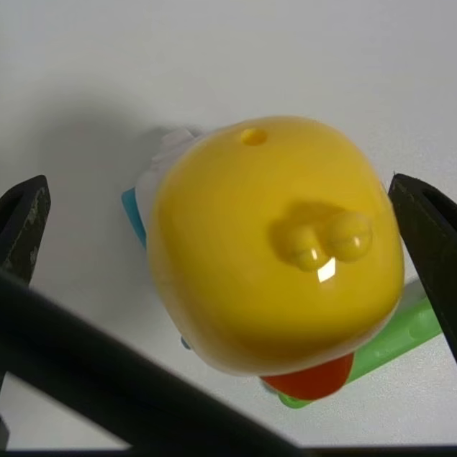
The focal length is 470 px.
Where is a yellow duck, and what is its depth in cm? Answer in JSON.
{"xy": [278, 263], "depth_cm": 7.2}
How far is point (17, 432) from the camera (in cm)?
18.4
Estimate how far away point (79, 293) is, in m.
0.190
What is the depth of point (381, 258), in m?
0.076
